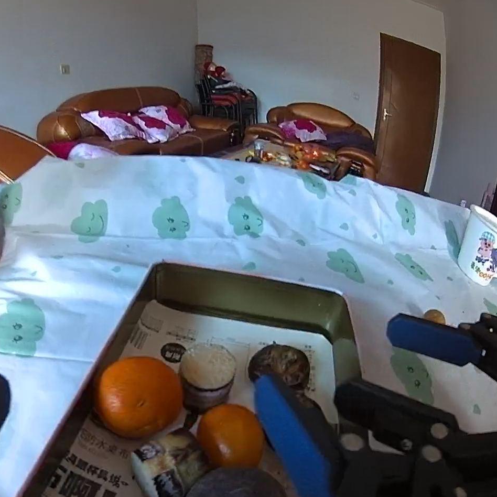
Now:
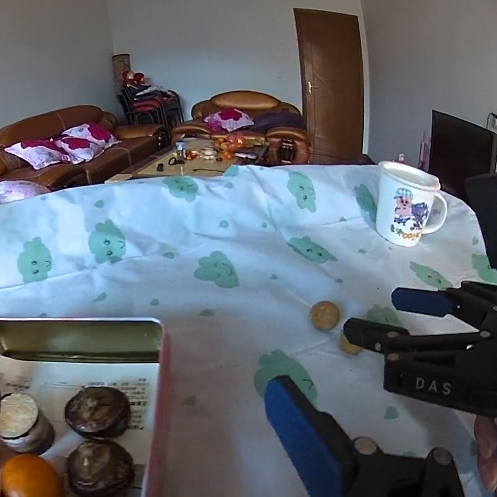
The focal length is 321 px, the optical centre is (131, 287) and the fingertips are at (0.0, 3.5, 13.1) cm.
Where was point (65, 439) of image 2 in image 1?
[243, 395]
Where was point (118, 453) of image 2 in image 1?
[317, 406]
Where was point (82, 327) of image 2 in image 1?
[258, 287]
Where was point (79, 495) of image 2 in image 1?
[272, 450]
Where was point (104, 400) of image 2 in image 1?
[295, 357]
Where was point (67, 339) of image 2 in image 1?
[238, 297]
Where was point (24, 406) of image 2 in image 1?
[219, 357]
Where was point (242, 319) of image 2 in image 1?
[373, 311]
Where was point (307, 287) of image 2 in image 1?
[416, 297]
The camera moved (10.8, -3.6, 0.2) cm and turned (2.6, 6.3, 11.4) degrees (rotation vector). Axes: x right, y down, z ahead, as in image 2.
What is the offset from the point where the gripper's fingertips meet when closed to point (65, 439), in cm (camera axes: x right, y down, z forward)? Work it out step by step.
In image 1: (243, 395)
Lens distortion: too large to triangulate
Depth ≈ 19.2 cm
Right of the camera ≈ -4.4 cm
Down from the camera ≈ 10.0 cm
From the fingertips = (right, down, depth) - fingertips = (-4.4, 10.0, 19.2) - (0.0, 3.5, 13.1) = (-4.4, 6.5, 6.1) cm
Between the fingers? no
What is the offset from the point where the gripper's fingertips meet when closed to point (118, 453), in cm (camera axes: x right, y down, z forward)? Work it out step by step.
In image 1: (317, 406)
Lens distortion: too large to triangulate
Depth ≈ 15.9 cm
Right of the camera ≈ -0.7 cm
Down from the camera ≈ 9.1 cm
From the fingertips = (right, down, depth) - fingertips = (-0.7, 9.1, 15.9) - (0.0, 3.5, 13.1) = (-0.7, 5.6, 2.8) cm
Between the fingers? no
